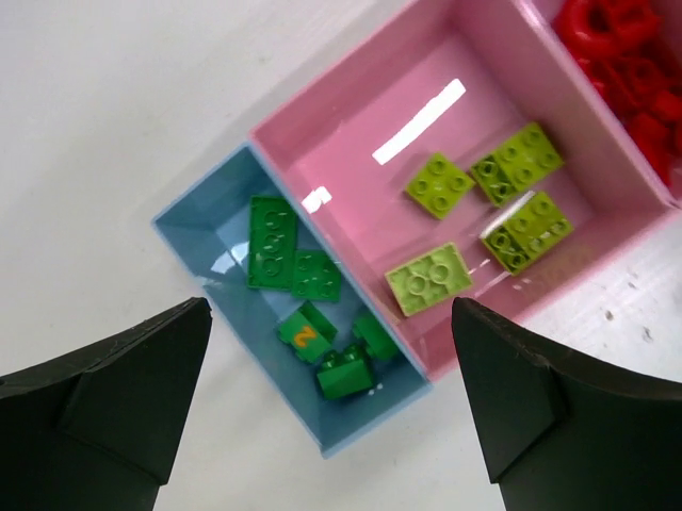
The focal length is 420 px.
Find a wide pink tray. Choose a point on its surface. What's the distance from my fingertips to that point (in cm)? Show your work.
Where the fingertips would meet: pixel (327, 306), depth: about 14.9 cm
Wide pink tray: pixel (453, 75), depth: about 27.2 cm
Ahead = object depth - fingertip depth = 27.2 - 14.9 = 12.3 cm
Right of the fingertips: about 7.8 cm
Down from the fingertips: about -13.9 cm
Total distance = sqrt(ahead^2 + right^2 + down^2) = sqrt(12.3^2 + 7.8^2 + (-13.9)^2) = 20.1 cm
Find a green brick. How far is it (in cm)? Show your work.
Location: (437, 276)
Edges: (395, 295), (464, 263)
Span in the image = sqrt((464 - 395)^2 + (295 - 263)^2) = 76 px
Actual span: about 4.7 cm
Distance from the camera = focal length * actual span / span in the image = 420 * 4.7 / 76 = 26.0 cm
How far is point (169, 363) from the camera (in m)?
0.12
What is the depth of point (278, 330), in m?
0.27
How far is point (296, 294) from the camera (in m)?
0.28
